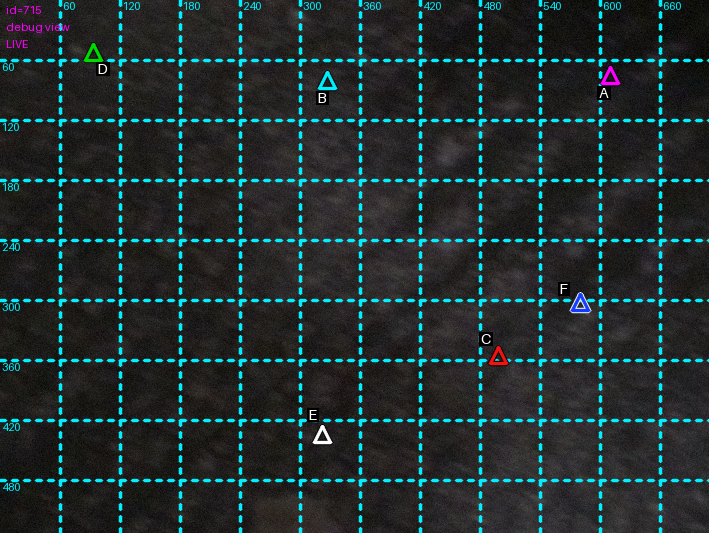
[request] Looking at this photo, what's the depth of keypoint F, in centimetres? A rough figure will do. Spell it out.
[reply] Thirty-six centimetres.
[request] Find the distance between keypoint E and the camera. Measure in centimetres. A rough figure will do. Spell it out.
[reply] Thirty-five centimetres.
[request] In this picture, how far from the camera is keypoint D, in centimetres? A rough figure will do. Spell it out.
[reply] Thirty-five centimetres.
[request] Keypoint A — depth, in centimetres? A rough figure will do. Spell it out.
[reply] Thirty-six centimetres.
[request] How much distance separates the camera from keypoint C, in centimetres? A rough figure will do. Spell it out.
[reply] Thirty-five centimetres.
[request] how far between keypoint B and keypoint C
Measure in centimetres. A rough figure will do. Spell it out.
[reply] Seven centimetres.
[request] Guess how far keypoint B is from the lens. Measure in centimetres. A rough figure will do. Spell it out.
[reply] Thirty-five centimetres.
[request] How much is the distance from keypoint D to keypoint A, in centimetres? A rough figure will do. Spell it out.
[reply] Twelve centimetres.
